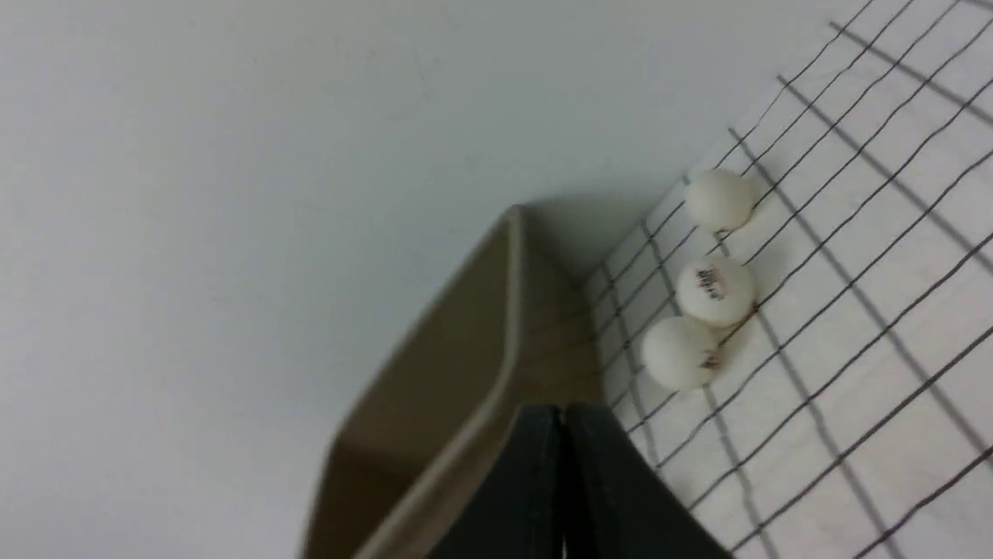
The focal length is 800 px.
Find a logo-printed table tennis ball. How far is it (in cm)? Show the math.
Location: (679, 343)
Endpoints: (642, 358), (718, 348)
Size in the image = sqrt((718 - 642)**2 + (358 - 348)**2) = 77 px
True size ~ 4.1 cm
Distance from the camera = focal length * true size / size in the image = 800 * 4.1 / 77 = 42.6 cm
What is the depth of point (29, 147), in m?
0.583
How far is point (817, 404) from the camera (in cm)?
35.0
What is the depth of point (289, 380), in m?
0.697
